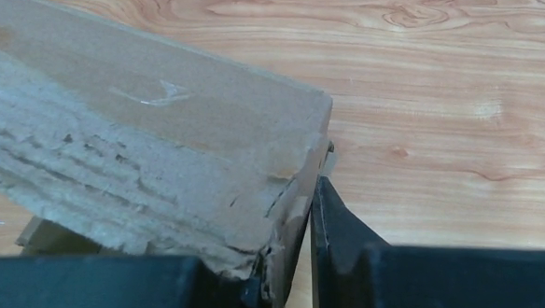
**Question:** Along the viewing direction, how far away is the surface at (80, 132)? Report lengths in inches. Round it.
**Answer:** 3 in

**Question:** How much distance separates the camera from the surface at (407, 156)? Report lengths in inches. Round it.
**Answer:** 10 in

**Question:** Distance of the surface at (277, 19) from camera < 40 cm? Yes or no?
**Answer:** yes

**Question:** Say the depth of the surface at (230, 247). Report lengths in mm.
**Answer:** 76 mm

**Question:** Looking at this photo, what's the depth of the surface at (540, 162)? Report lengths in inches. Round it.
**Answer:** 10 in

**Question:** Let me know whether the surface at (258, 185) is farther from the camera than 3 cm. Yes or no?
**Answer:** yes

